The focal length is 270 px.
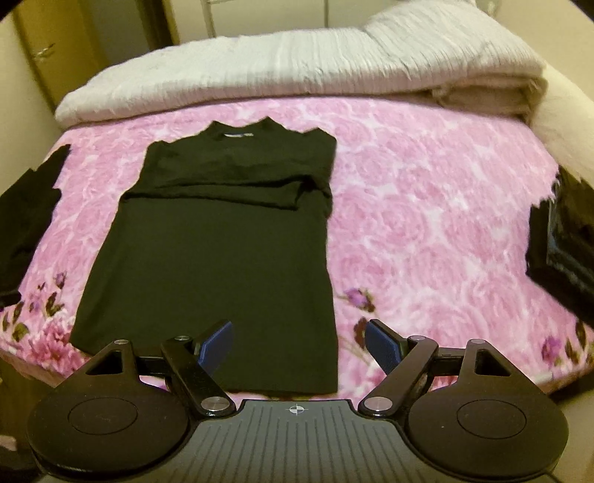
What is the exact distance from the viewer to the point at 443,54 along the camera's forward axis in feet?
1.798

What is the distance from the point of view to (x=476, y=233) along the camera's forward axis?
456 mm

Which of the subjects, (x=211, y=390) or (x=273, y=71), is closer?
(x=211, y=390)

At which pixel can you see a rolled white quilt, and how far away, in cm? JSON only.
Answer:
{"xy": [297, 71], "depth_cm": 68.6}

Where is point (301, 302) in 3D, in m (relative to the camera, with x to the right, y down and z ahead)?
(0.018, 0.069, 0.428)

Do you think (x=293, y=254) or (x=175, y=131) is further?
(x=175, y=131)

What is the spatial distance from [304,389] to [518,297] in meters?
0.415

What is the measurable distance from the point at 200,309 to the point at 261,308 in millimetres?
104

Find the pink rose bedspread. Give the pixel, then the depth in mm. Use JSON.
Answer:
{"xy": [427, 208], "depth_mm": 510}

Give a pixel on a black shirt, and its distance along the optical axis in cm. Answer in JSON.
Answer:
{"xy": [223, 238], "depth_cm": 50.0}

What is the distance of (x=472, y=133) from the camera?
63.8cm

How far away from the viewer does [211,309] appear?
430 millimetres

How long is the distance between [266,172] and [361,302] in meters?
0.334

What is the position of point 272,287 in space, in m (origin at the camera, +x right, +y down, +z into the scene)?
(-0.030, 0.045, 0.446)

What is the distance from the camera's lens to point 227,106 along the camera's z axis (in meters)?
0.745

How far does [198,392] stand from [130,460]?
28 millimetres

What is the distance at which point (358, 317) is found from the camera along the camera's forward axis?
1.353ft

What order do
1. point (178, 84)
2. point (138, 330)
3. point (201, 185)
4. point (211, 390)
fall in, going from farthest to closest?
point (178, 84)
point (201, 185)
point (138, 330)
point (211, 390)

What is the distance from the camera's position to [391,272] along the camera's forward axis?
44.5 centimetres

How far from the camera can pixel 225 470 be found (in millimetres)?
37

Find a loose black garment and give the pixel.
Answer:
(26, 212)
